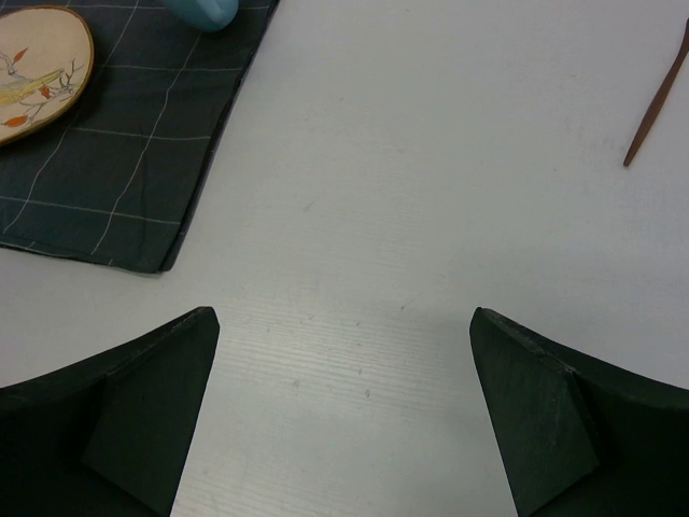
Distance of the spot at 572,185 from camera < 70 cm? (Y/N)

Y.

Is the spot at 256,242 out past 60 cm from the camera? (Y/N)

N.

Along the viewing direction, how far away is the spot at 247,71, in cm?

About 43.4 cm.

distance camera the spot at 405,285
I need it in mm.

About 324 mm.

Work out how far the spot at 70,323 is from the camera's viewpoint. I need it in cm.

About 35.3 cm.

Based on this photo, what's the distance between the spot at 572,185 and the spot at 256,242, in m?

About 0.260 m.

